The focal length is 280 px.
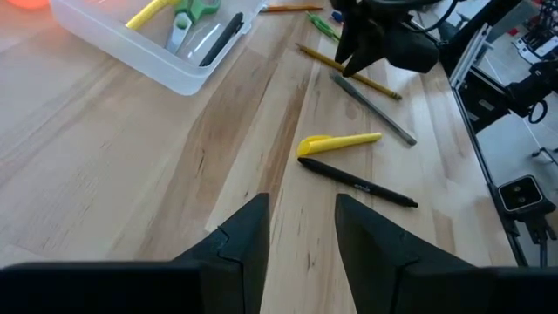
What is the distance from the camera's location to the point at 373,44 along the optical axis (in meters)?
0.334

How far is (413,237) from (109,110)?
0.716ft

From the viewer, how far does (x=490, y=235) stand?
1.138ft

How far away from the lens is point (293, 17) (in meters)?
0.447

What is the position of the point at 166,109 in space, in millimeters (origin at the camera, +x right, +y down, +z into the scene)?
(-94, -41, 232)

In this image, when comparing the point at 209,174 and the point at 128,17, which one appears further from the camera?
the point at 128,17

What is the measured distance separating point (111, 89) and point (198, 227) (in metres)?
0.130

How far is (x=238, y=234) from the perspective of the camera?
7.2 cm

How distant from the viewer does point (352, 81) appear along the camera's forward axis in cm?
41.3

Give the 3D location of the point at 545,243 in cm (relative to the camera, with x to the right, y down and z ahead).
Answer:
(32.0, 10.2, 33.8)

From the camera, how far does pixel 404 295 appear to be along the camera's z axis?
0.060 meters

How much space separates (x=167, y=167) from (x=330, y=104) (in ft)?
0.721

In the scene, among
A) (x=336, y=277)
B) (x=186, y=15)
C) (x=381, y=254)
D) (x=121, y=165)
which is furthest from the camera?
(x=186, y=15)

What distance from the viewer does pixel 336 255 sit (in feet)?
0.741

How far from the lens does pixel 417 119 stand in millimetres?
442

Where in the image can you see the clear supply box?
[166,44]

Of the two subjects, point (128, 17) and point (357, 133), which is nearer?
point (128, 17)

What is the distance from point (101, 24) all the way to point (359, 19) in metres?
0.289
